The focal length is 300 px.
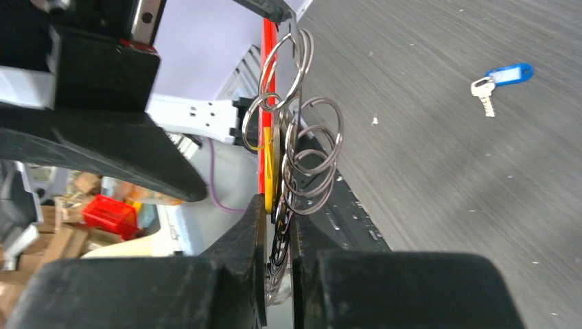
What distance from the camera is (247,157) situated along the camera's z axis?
0.684 m

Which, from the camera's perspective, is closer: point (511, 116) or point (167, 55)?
point (511, 116)

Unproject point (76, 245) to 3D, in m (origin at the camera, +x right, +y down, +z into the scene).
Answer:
(-1.820, 0.664, 2.534)

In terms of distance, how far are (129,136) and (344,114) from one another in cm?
41.0

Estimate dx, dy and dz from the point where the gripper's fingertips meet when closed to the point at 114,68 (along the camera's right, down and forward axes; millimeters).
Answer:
(-89, -71, 6)

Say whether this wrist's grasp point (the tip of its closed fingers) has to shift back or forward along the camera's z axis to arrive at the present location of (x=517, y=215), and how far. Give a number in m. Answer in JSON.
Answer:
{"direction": "forward", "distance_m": 0.181}

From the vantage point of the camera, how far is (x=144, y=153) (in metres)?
0.152

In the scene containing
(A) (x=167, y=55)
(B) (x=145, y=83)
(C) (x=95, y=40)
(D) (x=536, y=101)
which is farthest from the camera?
(A) (x=167, y=55)

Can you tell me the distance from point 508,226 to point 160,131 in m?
0.373

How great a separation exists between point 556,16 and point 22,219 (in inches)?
31.16

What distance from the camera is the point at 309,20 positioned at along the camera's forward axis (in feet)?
2.025

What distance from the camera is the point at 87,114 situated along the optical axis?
15.6 centimetres

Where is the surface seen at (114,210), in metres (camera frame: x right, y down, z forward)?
(-1.697, 0.411, 2.889)

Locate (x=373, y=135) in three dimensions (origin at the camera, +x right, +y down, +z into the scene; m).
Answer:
(0.137, -0.052, 0.470)

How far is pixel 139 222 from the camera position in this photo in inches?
116.52

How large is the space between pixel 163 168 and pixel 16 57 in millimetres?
84

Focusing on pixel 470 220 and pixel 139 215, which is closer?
pixel 470 220

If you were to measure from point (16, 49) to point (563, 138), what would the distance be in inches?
18.01

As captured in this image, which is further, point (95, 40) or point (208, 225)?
point (208, 225)

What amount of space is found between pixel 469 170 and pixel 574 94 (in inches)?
4.93

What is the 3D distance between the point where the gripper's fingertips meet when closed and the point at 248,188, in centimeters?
52.1

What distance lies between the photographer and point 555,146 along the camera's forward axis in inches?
12.49

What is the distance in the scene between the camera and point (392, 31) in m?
0.478

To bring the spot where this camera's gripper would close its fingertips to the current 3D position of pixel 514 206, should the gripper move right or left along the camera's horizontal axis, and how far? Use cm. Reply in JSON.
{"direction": "right", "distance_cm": 26.0}

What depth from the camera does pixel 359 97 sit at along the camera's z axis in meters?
0.500

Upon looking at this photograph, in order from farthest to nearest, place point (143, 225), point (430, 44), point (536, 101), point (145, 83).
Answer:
point (143, 225), point (430, 44), point (536, 101), point (145, 83)

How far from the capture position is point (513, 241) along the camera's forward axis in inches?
12.91
